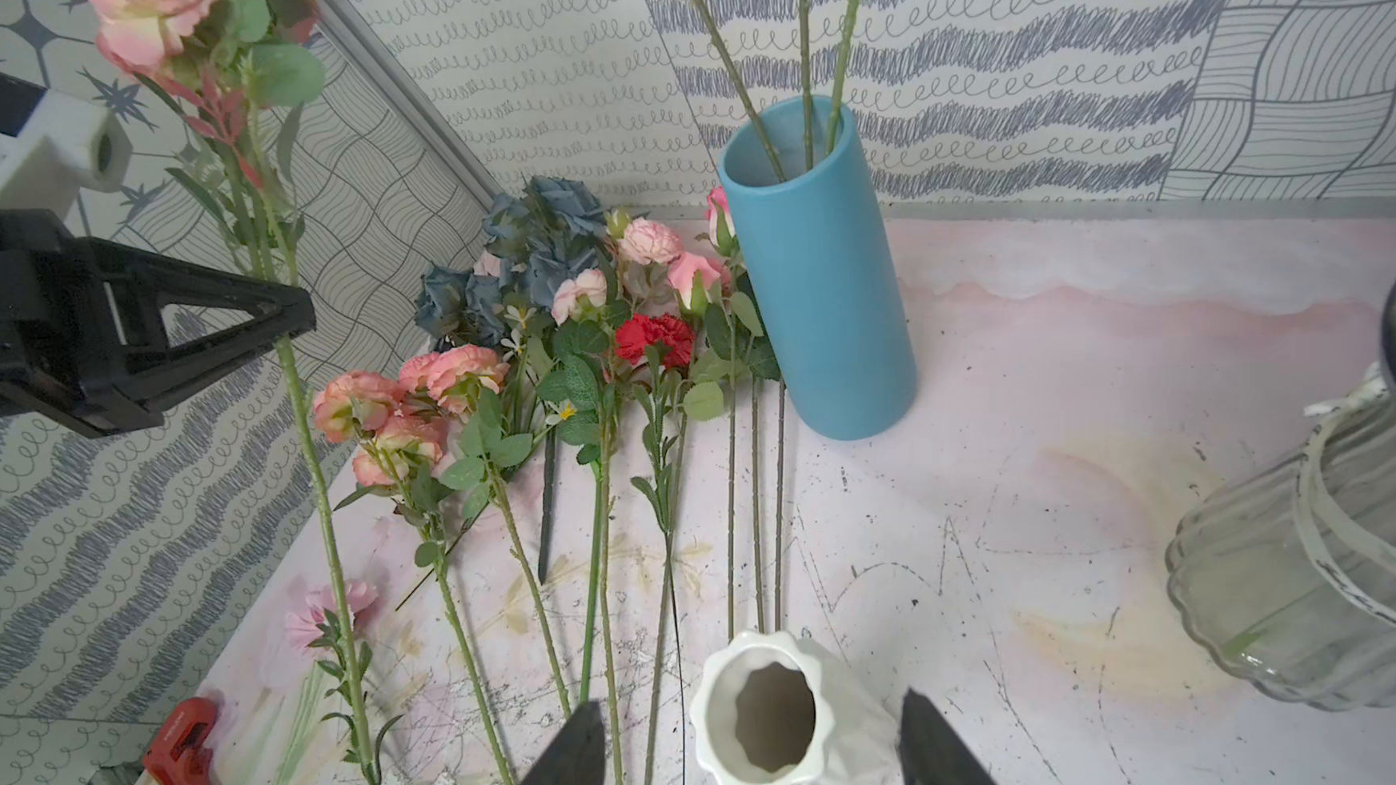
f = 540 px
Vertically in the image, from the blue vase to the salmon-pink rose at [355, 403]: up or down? down
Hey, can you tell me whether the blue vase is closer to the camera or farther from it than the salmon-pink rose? closer
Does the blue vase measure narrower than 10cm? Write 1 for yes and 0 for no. 1
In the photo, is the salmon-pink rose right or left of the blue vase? left
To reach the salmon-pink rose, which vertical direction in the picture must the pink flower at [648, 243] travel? down
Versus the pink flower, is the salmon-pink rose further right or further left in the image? left
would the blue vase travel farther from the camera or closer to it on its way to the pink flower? farther
